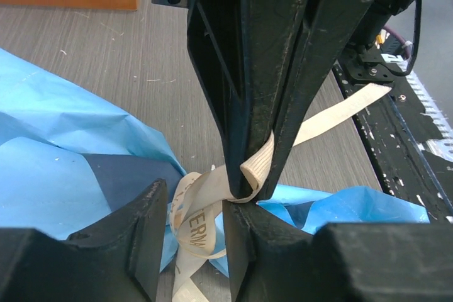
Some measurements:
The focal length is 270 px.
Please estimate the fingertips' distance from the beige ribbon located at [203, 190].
Around 1.5 centimetres
